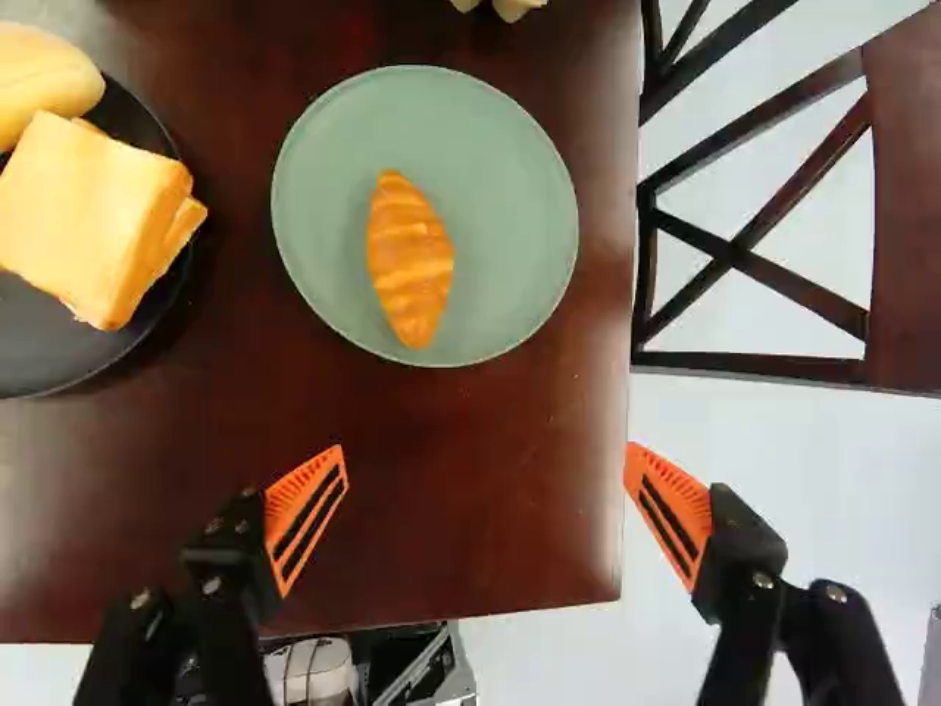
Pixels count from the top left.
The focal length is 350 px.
- the tabletop to the bread slices dist: 13.7 inches
- the green plate est. width: 10.1 inches
